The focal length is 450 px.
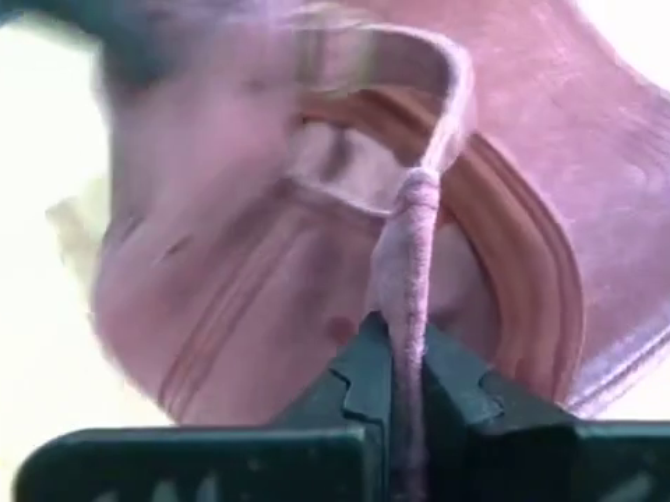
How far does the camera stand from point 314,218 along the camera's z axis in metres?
0.16

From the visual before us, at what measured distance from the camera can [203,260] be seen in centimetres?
16.2

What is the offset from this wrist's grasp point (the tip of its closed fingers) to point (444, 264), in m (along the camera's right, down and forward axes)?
(0.023, -0.014, 0.048)

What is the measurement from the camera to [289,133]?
17.5 centimetres

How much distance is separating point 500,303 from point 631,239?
0.06 meters

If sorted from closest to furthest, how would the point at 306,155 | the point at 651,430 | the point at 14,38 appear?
the point at 651,430 → the point at 306,155 → the point at 14,38

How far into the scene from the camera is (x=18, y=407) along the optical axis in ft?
0.58

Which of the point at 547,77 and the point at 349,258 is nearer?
the point at 349,258

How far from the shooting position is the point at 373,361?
0.08 m

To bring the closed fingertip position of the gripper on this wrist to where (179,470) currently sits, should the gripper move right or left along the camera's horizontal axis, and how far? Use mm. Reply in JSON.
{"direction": "left", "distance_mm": 28}

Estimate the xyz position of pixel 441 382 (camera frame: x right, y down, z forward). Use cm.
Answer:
(1.7, 2.1, 7.0)

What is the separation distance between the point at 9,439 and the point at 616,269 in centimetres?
23.4

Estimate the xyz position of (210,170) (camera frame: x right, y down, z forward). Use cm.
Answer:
(-4.6, -3.0, 16.9)

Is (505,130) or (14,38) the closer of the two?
(505,130)

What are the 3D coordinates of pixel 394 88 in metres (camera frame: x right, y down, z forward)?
(0.023, -0.063, 0.175)

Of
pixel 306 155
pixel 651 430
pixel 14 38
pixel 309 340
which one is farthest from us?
pixel 14 38

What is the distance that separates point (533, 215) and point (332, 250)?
7.2 centimetres

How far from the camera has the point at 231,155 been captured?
170 mm

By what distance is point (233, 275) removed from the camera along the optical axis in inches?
6.26

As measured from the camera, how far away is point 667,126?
0.566ft

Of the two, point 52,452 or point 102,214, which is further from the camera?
point 102,214

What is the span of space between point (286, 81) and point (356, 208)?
6.0cm

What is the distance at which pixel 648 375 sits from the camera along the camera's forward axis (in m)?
0.16

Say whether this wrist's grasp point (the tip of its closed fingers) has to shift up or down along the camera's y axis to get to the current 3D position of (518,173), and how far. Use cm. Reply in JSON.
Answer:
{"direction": "up", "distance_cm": 4.7}

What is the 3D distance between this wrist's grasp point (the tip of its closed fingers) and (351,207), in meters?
0.06

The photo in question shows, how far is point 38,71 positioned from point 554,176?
0.705ft

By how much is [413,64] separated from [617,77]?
8.5cm
